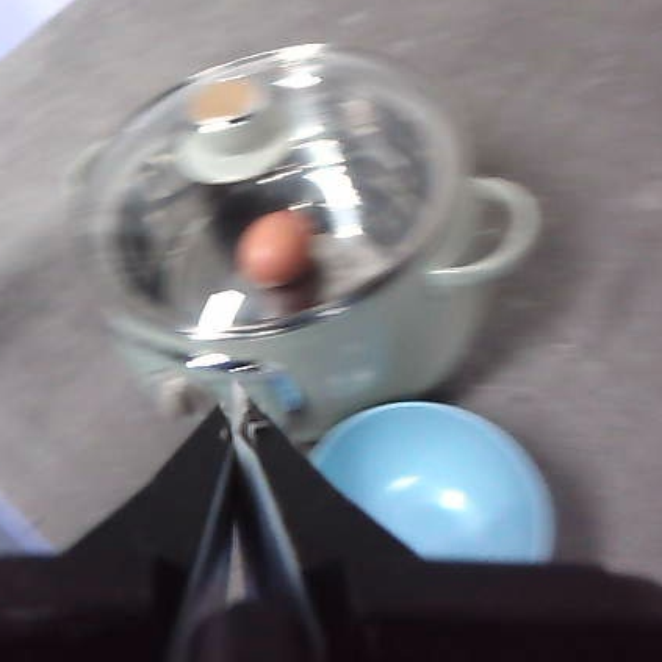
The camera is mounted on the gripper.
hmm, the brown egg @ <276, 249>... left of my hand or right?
To grasp the brown egg @ <276, 249>, the jaws have to slide right.
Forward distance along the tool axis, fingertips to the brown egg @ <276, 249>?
The approach depth from the fingertips to the brown egg @ <276, 249> is about 0.314 m.
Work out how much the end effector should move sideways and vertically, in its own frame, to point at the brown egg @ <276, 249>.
In gripper coordinates, pointing the fingers straight at the brown egg @ <276, 249> calls for a shift of 0.026 m to the right and 0.070 m down.
